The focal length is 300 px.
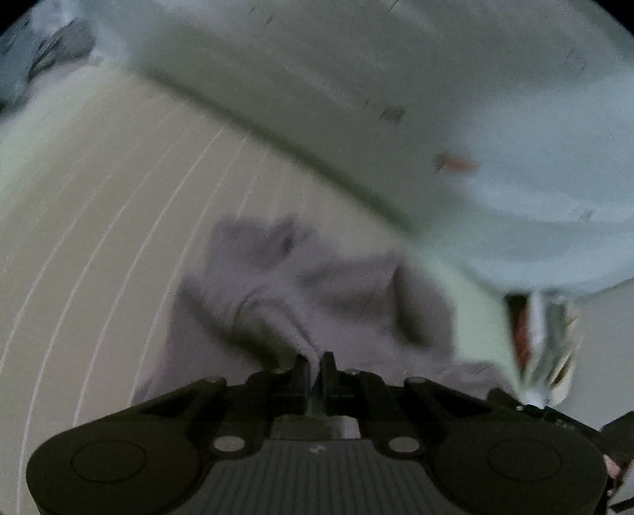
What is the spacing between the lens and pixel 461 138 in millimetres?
301

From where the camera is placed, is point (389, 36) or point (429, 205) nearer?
point (389, 36)

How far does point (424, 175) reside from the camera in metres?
0.371

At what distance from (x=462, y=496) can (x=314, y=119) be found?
0.380 m

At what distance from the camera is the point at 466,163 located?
0.332 m

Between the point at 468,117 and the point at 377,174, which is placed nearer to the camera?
the point at 468,117

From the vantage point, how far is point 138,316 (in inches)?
7.28

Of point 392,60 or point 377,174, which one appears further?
point 377,174

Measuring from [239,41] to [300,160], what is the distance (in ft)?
0.603

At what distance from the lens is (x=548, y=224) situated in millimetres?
386

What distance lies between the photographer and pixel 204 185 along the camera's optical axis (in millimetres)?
277

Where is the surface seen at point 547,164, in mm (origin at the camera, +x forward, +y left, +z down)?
(289, -308, -151)

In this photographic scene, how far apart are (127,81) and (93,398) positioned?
395 millimetres

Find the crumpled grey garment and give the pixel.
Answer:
(313,285)

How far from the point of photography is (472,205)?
0.392 m

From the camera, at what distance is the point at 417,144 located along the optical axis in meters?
0.332

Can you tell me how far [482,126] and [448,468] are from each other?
1.175ft

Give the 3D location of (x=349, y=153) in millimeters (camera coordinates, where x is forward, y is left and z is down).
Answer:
(365, -39, -162)
